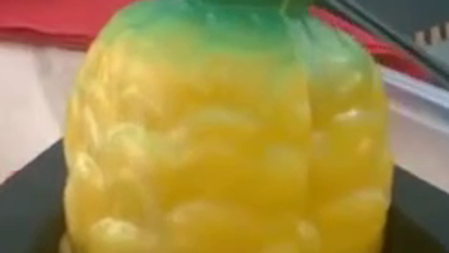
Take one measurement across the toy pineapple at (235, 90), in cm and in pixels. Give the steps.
Physical size ≈ 4.0 cm
Opposite edges: (75, 86), (381, 95)
Size in the image = √((381 - 75)² + (95 - 86)²) = 306 px
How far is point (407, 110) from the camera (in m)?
0.32
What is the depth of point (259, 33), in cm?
7.4
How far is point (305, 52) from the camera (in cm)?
7.3
